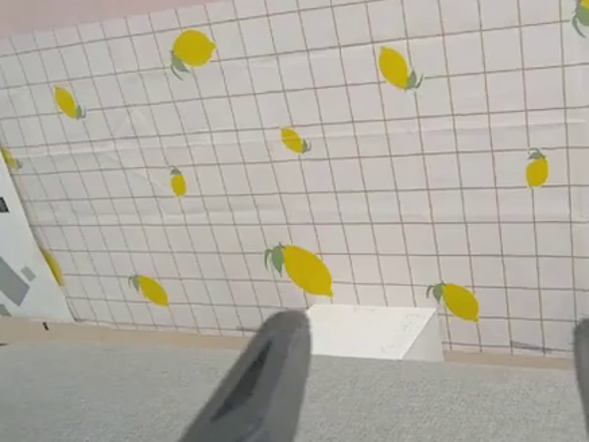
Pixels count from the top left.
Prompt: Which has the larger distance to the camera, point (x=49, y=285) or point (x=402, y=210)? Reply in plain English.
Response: Point (x=49, y=285) is farther.

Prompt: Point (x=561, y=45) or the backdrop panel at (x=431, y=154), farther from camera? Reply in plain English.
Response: The backdrop panel at (x=431, y=154) is more distant.

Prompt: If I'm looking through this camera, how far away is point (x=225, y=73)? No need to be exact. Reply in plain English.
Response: Around 40 inches.

